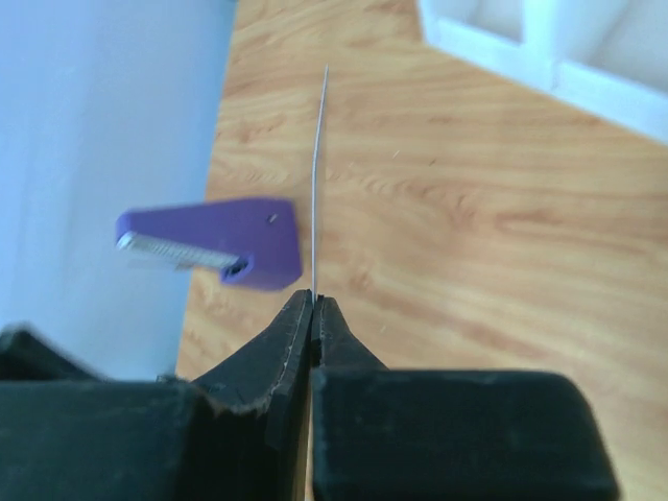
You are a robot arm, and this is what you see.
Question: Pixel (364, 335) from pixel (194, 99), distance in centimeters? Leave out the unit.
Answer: 55.4

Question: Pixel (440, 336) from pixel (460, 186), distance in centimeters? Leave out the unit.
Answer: 13.3

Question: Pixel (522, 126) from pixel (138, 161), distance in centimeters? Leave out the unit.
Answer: 62.3

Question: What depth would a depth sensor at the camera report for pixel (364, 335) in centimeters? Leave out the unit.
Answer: 46.2

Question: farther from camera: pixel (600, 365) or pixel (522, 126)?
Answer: pixel (522, 126)

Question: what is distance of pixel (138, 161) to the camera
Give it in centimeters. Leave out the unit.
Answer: 74.9

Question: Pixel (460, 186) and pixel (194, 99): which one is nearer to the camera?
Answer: pixel (460, 186)

